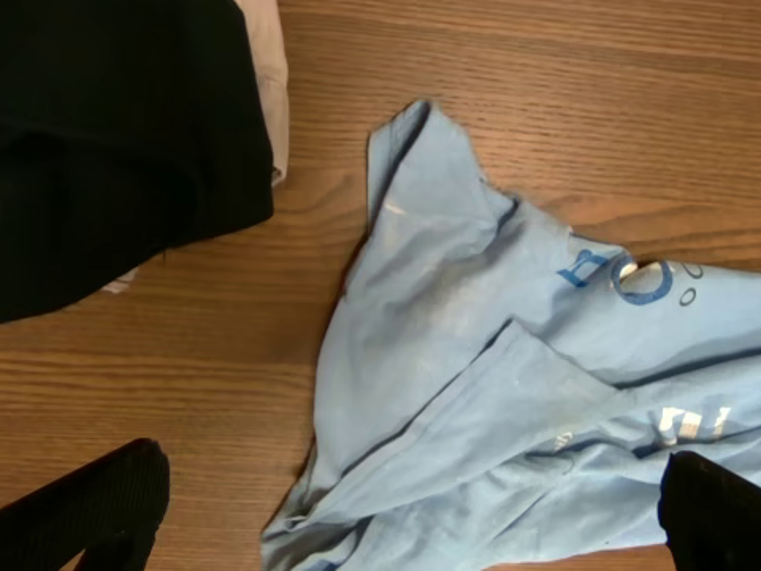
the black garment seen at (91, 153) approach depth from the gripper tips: 10.7 centimetres
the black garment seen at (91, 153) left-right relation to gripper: left
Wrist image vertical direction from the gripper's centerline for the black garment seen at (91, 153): up
